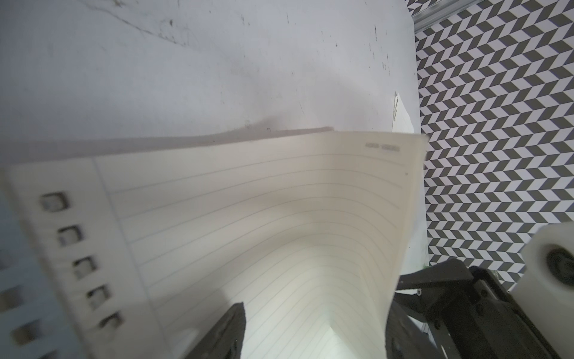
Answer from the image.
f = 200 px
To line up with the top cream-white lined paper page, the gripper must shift left.
